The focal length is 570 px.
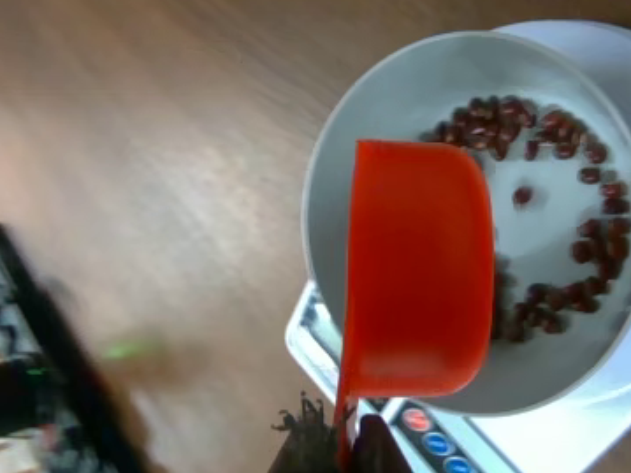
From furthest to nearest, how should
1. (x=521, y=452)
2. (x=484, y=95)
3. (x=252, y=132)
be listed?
(x=252, y=132) → (x=521, y=452) → (x=484, y=95)

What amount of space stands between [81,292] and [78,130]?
0.141 metres

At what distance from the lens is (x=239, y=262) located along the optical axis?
374 mm

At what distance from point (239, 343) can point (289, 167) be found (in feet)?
0.405

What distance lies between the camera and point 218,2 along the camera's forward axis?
37.0 cm

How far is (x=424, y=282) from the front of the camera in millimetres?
116

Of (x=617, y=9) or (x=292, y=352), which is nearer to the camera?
(x=617, y=9)

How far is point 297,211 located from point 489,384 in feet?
0.570

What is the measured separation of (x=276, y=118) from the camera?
34.3cm

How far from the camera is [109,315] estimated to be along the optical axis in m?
0.488

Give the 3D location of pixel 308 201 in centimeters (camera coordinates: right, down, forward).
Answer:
(-0.2, -1.3, 21.5)

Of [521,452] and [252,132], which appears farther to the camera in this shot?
[252,132]

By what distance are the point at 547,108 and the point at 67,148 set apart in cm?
43.8

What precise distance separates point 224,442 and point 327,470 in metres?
0.349

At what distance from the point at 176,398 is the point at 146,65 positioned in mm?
248

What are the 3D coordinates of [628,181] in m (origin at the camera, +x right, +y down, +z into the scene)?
(0.100, -0.017, 0.176)

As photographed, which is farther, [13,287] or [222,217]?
[13,287]

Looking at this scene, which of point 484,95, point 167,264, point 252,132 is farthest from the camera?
point 167,264

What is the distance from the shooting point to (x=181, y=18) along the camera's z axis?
396mm

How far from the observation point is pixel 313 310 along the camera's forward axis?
12.15 inches

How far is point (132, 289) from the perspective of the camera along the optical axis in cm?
46.2

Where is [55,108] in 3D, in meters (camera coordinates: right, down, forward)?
(-0.233, -0.115, 0.525)

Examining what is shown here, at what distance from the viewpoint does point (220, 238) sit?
1.266 feet
